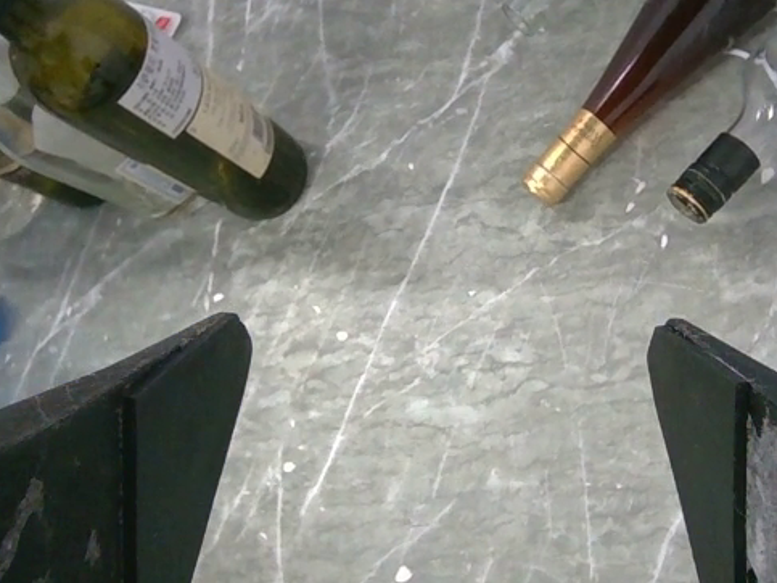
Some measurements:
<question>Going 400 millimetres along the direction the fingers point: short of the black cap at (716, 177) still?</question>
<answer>no</answer>
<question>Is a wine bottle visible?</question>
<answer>yes</answer>
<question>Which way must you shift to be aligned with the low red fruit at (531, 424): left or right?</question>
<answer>not visible</answer>
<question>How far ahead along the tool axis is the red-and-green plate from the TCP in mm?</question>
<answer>no red-and-green plate visible</answer>
